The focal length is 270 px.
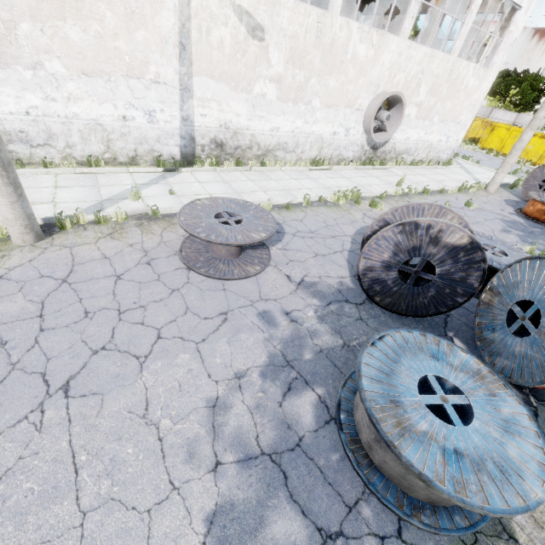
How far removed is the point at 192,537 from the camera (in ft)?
8.44

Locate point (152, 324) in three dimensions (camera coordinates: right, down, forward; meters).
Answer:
(-1.96, 0.84, 4.42)

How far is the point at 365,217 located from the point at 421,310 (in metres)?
4.80

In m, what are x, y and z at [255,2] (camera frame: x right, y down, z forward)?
(-0.52, -8.52, 8.61)

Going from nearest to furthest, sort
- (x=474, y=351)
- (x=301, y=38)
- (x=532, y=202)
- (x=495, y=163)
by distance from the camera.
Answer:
1. (x=474, y=351)
2. (x=301, y=38)
3. (x=532, y=202)
4. (x=495, y=163)

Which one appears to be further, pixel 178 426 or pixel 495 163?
pixel 495 163

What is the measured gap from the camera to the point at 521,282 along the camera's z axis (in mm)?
4590

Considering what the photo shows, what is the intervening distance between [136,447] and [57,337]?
2.10m

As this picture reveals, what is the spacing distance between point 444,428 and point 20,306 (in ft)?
19.9

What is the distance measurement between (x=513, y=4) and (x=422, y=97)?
6291 mm

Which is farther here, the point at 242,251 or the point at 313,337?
the point at 242,251

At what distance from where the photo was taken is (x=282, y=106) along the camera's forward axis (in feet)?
36.1

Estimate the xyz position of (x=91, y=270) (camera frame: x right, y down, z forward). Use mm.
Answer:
(-3429, -40, 5164)

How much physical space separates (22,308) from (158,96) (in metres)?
7.73

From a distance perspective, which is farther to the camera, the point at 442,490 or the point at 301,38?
the point at 301,38

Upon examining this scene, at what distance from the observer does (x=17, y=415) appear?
10.2ft

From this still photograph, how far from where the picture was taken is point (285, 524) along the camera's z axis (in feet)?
9.05

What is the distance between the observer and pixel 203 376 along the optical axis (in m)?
3.86

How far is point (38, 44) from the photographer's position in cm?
694

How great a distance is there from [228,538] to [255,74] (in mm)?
12084

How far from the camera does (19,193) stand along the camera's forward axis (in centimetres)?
496

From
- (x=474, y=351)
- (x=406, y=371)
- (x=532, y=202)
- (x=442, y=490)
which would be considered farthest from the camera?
(x=532, y=202)

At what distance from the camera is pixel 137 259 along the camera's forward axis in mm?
5641
